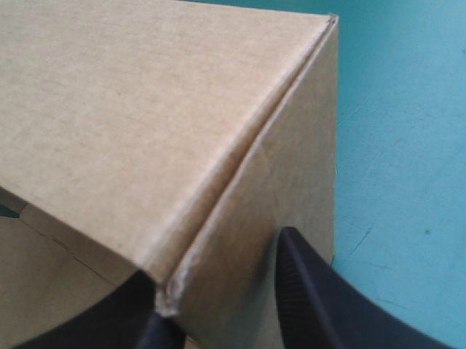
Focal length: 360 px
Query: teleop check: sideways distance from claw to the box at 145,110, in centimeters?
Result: Left 2.4 cm.
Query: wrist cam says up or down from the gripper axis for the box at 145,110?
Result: Up.
